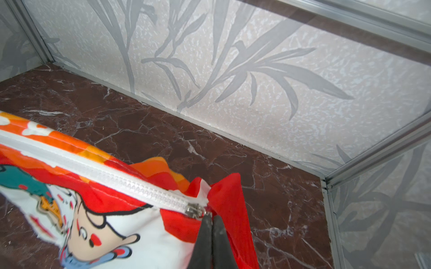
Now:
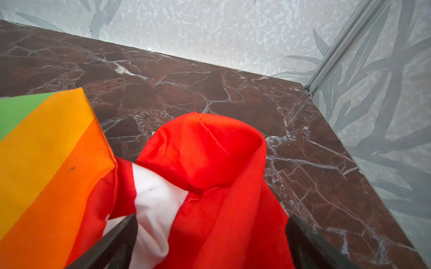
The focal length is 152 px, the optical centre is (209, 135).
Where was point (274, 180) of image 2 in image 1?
[264, 263]
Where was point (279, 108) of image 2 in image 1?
[289, 202]
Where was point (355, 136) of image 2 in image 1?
[352, 243]
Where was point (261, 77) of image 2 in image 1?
[286, 165]
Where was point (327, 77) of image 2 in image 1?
[346, 180]
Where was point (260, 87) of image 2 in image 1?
[281, 178]
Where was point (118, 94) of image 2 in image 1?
[188, 171]
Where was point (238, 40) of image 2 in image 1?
[273, 134]
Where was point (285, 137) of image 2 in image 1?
[285, 231]
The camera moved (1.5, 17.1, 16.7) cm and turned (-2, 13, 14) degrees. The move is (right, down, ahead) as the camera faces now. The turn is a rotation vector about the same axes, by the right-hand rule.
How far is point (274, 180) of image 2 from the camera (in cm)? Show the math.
In image 1: (264, 263)
Lens distortion: small, but non-square pixels can throw off triangulation
Estimated depth ≈ 20.7 cm
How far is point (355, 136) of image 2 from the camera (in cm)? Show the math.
In image 1: (352, 243)
Lens distortion: small, but non-square pixels can throw off triangulation
Estimated depth ≈ 34.0 cm
